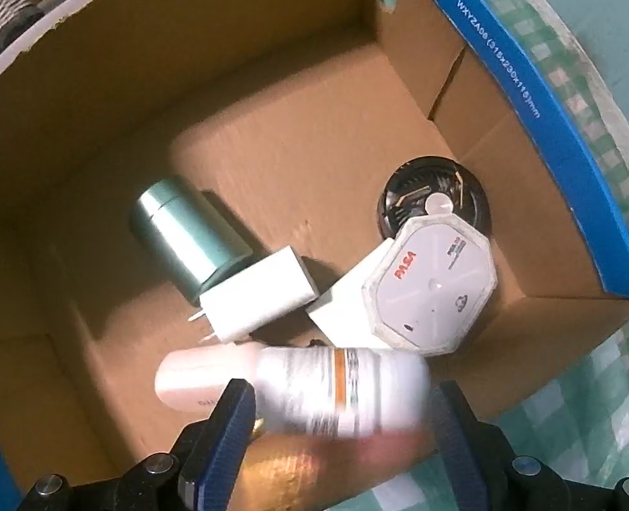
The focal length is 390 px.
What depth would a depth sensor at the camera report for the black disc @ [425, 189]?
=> 7.5 inches
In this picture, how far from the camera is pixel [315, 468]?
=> 4.9 inches
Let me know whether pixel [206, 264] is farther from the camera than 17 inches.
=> Nope
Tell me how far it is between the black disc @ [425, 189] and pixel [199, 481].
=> 6.5 inches
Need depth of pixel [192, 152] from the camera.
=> 8.9 inches
